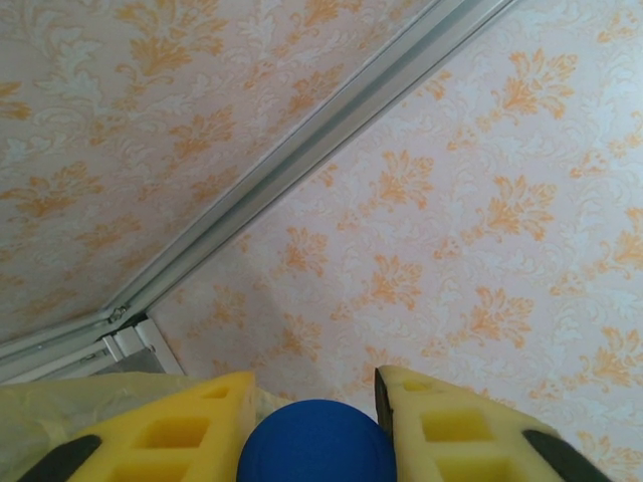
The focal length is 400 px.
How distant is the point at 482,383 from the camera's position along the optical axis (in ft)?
1.154

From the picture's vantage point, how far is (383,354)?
388 millimetres

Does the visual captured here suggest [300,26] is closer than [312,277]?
Yes

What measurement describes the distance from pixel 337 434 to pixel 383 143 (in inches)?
12.25

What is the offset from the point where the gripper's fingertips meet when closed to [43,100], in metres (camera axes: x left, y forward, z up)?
(0.116, 0.071, 0.094)

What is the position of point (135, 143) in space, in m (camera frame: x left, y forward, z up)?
(0.106, 0.229, 0.058)

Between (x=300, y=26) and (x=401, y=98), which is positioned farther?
(x=401, y=98)

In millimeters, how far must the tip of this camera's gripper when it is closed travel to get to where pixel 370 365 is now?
319

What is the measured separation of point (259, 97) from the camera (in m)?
0.266

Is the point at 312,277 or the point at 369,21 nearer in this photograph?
the point at 369,21

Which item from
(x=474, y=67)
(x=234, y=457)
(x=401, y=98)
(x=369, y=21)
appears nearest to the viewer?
(x=234, y=457)

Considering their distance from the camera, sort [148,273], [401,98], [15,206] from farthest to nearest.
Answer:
[148,273], [401,98], [15,206]

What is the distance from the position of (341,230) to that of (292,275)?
74mm

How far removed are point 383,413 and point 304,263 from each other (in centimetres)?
32.1

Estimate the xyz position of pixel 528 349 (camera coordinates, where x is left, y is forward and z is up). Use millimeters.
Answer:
(-179, 331, -91)

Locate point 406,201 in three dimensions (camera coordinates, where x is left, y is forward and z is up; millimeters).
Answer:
(-80, 354, 36)

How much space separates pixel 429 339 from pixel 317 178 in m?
0.186

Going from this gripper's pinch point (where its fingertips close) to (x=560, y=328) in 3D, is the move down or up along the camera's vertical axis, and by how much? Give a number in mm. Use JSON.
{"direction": "down", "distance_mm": 36}

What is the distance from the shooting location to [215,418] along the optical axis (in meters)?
0.069

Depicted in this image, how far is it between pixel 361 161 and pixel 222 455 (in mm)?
326

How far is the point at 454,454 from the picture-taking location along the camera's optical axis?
57 mm

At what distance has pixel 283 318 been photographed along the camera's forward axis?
0.429m

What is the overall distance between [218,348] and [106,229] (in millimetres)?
220

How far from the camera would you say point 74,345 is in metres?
0.431

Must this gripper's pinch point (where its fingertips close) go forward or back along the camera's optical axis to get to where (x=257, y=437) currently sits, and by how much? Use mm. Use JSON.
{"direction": "back", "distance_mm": 21}

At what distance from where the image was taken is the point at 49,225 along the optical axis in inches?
9.98

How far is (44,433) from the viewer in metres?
0.106
